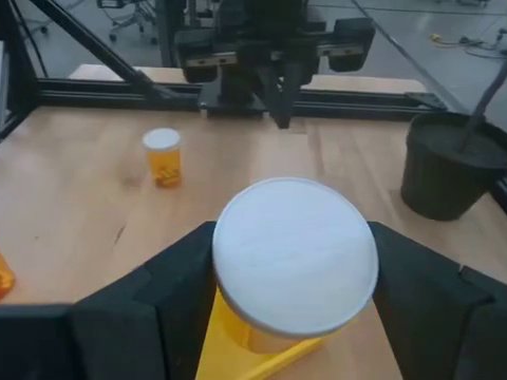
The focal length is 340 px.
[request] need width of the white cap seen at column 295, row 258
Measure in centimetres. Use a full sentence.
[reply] In reality, the white cap seen at column 295, row 258 is 4.5 cm wide.
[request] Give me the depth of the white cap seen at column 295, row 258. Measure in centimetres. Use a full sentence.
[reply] From where the picture was taken, the white cap seen at column 295, row 258 is about 9.5 cm away.
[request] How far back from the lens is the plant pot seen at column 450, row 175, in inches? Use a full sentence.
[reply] From the viewpoint of this photo, the plant pot seen at column 450, row 175 is 14.7 in away.
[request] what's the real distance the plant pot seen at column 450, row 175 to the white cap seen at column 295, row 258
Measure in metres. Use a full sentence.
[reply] distance from the plant pot seen at column 450, row 175 to the white cap seen at column 295, row 258 is roughly 0.346 m
